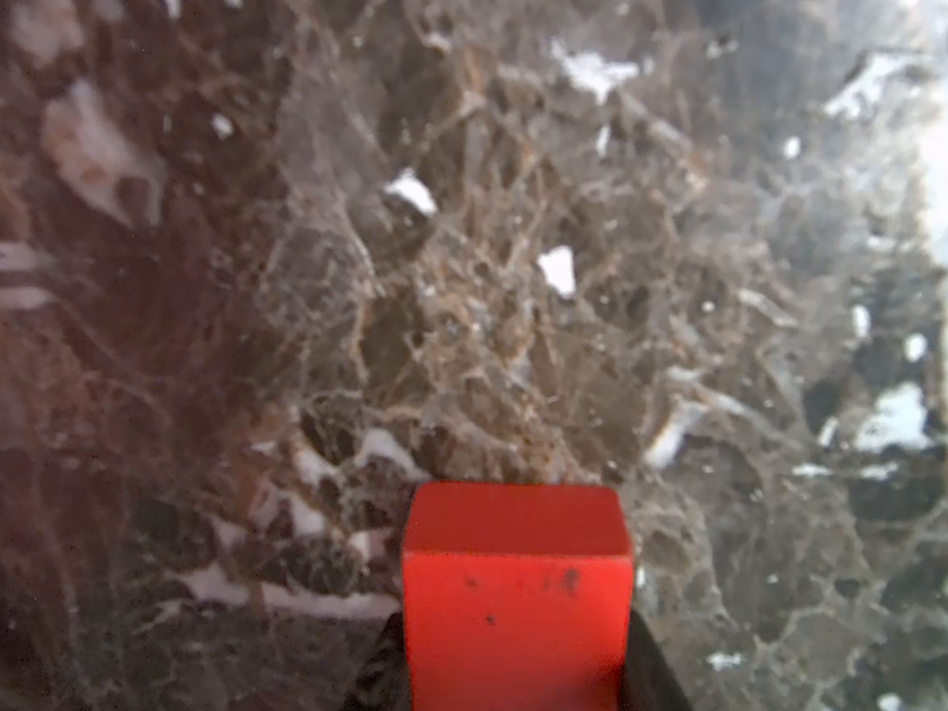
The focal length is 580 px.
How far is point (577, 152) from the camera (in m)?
0.069
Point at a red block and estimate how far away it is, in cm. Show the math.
Pixel: (515, 556)
Opposite edges: (409, 665), (622, 665)
Size in the image = 622 - 409 = 213 px
Actual size ≈ 2.9 cm
Distance = focal length * actual size / size in the image = 580 * 2.9 / 213 = 7.9 cm
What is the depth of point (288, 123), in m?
0.070
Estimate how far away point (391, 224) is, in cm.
7.4
